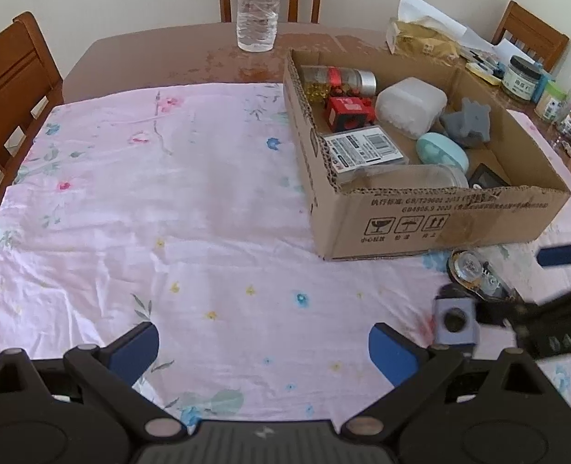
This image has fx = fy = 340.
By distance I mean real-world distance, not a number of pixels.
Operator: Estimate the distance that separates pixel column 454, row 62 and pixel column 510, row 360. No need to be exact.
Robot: 64 cm
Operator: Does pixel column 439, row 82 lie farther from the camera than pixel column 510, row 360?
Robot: Yes
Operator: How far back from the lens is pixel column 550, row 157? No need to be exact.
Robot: 42 cm
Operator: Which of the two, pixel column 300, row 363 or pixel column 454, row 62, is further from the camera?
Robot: Pixel column 454, row 62
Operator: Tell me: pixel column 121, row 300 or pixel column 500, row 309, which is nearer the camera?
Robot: Pixel column 500, row 309
